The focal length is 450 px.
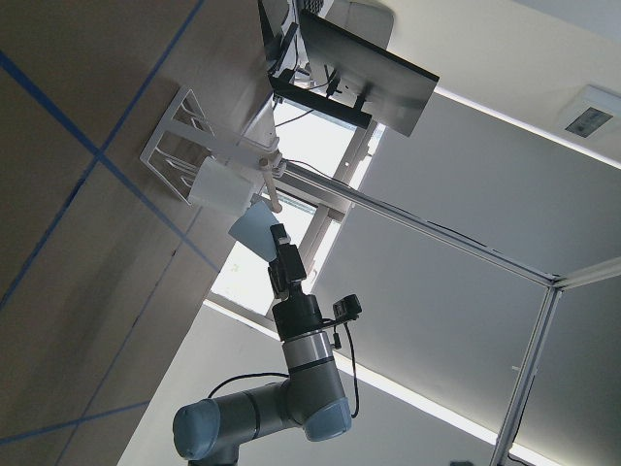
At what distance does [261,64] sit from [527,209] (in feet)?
7.386

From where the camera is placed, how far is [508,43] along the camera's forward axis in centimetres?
223.4

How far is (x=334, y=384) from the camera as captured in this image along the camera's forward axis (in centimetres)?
64.6

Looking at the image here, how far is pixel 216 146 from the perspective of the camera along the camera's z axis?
0.651m

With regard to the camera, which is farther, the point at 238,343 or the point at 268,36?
the point at 238,343

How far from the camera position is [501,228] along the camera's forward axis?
8.789ft

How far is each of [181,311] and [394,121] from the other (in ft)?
2.536

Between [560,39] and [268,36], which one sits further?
[560,39]

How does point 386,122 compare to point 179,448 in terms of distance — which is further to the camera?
point 386,122

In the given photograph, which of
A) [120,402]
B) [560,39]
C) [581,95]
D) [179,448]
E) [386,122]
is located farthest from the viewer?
[581,95]

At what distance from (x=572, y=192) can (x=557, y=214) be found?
6.66 inches

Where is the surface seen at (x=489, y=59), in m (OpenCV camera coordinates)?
(0.951, -0.937, 2.400)

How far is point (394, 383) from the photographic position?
246.2 centimetres

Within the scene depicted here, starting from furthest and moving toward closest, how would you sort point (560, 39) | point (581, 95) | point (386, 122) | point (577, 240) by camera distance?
point (577, 240) → point (581, 95) → point (560, 39) → point (386, 122)

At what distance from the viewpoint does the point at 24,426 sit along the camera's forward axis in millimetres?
665

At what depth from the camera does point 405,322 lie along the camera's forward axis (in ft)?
8.292

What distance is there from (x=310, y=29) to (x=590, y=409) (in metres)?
2.511

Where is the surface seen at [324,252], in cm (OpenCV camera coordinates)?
(8.5, 10.8, 281.6)

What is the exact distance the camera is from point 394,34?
2.536 m

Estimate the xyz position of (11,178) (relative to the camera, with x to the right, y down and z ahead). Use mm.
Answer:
(-297, -57, 445)

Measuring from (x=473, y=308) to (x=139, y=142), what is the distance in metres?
2.291

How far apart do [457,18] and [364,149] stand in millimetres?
966

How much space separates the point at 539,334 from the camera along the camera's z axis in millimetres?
1265
